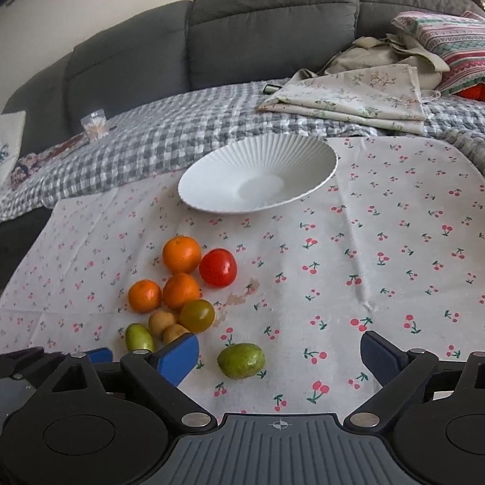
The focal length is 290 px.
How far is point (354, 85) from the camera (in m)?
0.528
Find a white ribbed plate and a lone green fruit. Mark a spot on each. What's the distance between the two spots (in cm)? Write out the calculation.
White ribbed plate: pixel (258, 177), depth: about 41.3 cm
Lone green fruit: pixel (241, 361), depth: about 20.2 cm
Offset in the image plane: about 20.1 cm
Depth offset = 41.3 - 20.2 = 21.1 cm
Distance = sqrt(offset in the image plane^2 + depth offset^2) = sqrt(20.1^2 + 21.1^2) = 29.1 cm
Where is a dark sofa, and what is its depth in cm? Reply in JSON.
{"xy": [242, 42], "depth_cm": 72.3}
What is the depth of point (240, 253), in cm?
31.3
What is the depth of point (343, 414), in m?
0.181
